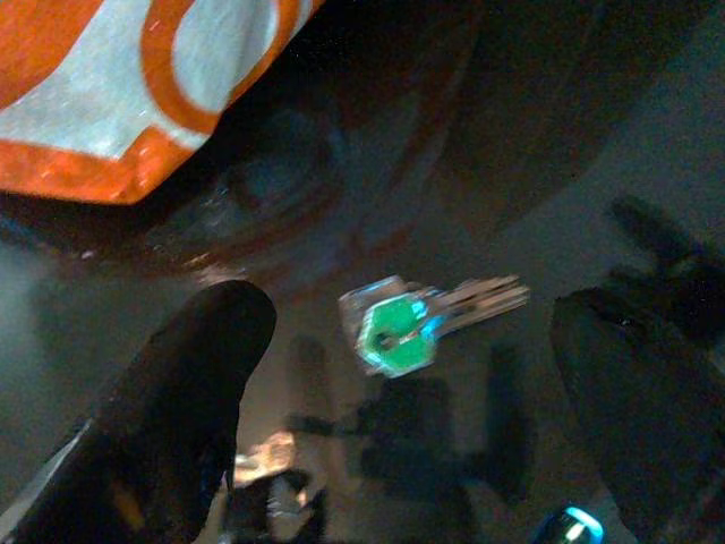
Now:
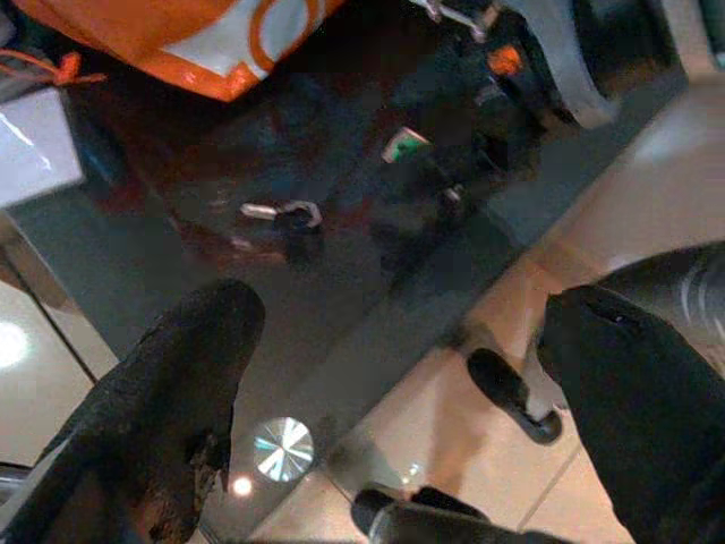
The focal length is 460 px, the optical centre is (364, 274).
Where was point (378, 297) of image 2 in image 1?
out of view
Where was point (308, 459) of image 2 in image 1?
out of view
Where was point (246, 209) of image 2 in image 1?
hidden
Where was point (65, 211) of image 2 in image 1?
out of view
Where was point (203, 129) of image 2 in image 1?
[98, 256]
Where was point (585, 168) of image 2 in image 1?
out of view
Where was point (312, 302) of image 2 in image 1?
out of view
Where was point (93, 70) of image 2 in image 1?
out of view
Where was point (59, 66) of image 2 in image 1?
out of view
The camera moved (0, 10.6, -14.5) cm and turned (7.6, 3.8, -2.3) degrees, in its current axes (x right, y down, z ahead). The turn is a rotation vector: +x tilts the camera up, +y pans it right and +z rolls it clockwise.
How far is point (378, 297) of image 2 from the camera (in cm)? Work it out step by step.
Match in image 1: out of view, so can't triangulate
Depth ≈ 26.4 cm
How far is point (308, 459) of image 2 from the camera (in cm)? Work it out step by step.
Match in image 1: out of view, so can't triangulate
Depth ≈ 23.2 cm
